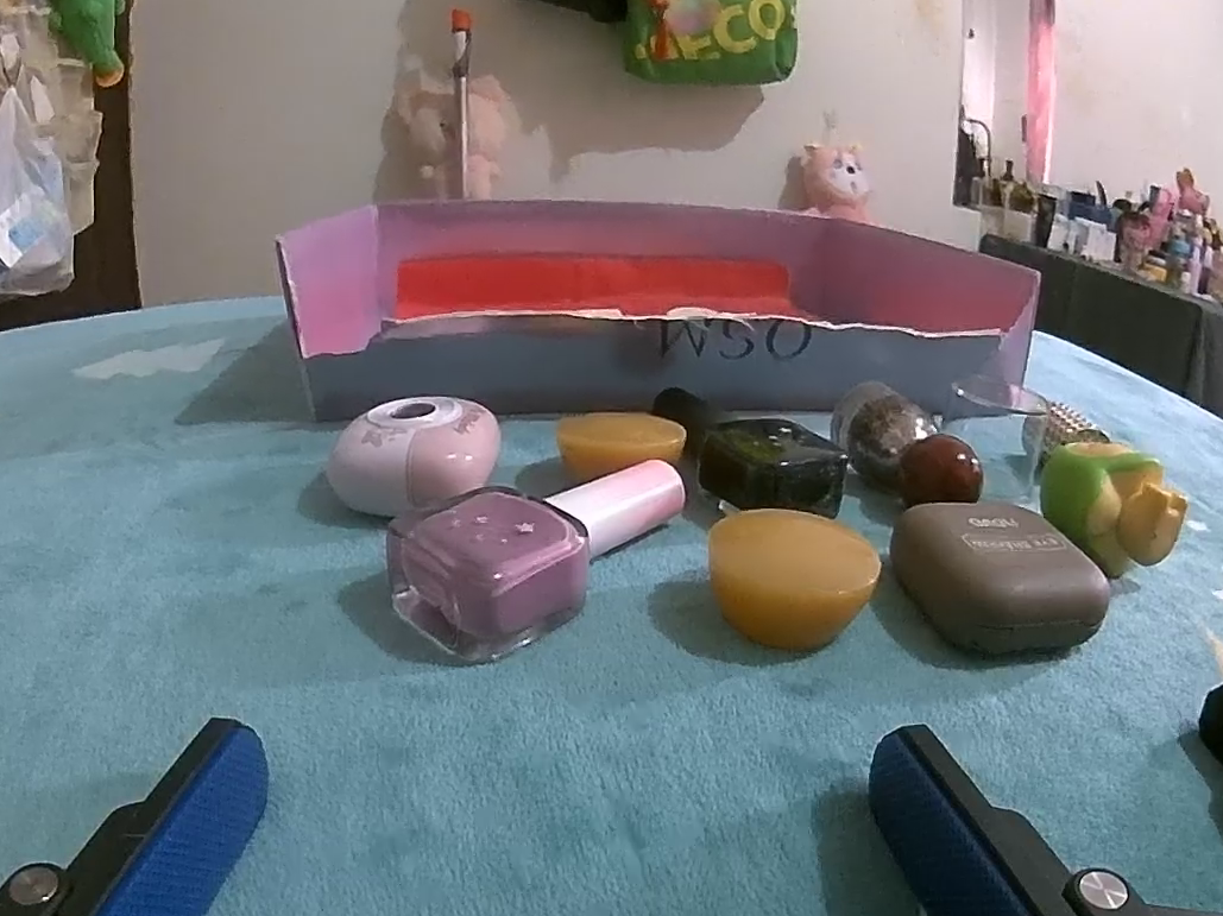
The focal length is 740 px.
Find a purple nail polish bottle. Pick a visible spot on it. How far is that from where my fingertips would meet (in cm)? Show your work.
Where the fingertips would meet: pixel (562, 712), depth ~ 13.1 cm
Purple nail polish bottle: pixel (487, 569), depth ~ 13.7 cm
Ahead = object depth - fingertip depth = 13.7 - 13.1 = 0.6 cm
Right of the fingertips ~ -1.4 cm
Down from the fingertips ~ -2.6 cm
Straight-line distance = sqrt(ahead**2 + right**2 + down**2) = sqrt(0.6**2 + (-1.4)**2 + (-2.6)**2) = 3.0 cm
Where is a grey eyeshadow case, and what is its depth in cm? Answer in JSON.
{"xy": [996, 580], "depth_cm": 13.5}
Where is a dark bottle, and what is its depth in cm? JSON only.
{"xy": [751, 462], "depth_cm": 18.6}
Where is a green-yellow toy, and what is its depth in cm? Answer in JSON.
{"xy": [1108, 499], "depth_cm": 15.8}
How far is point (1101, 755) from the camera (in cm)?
11.0
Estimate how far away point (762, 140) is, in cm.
128.7
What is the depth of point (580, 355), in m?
0.25
